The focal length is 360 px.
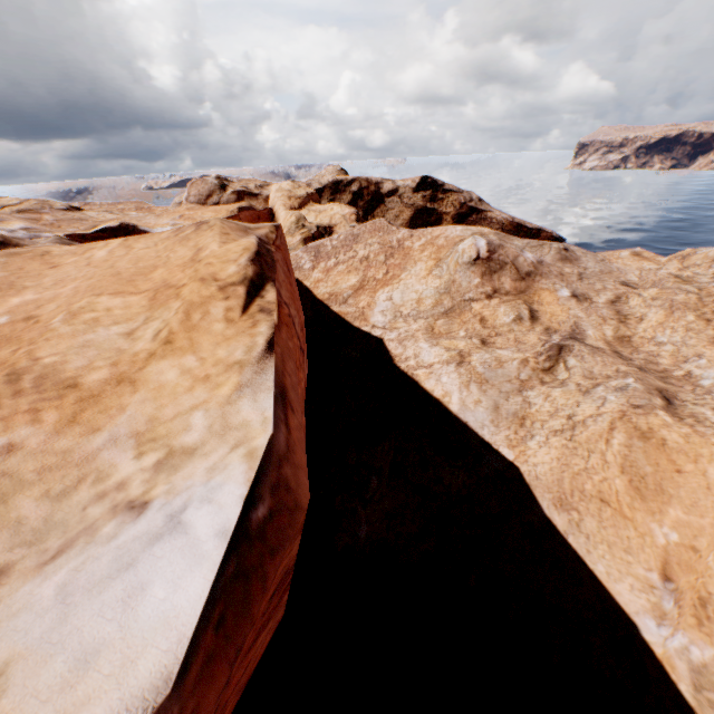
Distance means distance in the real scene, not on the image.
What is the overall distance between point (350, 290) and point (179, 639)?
22011 millimetres

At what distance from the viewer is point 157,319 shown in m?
5.32

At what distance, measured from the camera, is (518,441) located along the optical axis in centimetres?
1270

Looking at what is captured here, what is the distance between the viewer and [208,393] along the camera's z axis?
4.11 metres

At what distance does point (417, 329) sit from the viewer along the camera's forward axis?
19516 millimetres

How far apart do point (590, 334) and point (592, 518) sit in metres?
9.13

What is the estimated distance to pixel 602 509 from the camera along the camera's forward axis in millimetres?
10258

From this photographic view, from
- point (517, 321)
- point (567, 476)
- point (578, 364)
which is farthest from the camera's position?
point (517, 321)

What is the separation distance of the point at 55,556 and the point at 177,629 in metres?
1.42

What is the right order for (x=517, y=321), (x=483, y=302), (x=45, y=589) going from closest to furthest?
1. (x=45, y=589)
2. (x=517, y=321)
3. (x=483, y=302)

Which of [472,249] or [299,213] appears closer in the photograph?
[472,249]

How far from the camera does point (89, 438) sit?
3.79 m

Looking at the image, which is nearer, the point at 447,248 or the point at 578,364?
the point at 578,364

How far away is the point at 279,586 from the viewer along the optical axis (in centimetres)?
409

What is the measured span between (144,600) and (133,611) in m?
0.07

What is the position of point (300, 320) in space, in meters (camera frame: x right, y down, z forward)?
(-1.22, -0.79, 7.75)

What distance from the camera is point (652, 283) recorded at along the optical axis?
18.2 metres

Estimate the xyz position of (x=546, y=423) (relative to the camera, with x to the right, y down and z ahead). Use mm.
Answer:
(6754, 2371, 12750)

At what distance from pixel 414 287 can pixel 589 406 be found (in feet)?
38.9

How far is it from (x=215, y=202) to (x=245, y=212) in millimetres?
18800

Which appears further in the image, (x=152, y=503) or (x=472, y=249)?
(x=472, y=249)

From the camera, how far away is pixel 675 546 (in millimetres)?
9242

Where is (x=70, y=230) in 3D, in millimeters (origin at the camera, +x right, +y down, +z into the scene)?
(-24573, -10873, 30656)
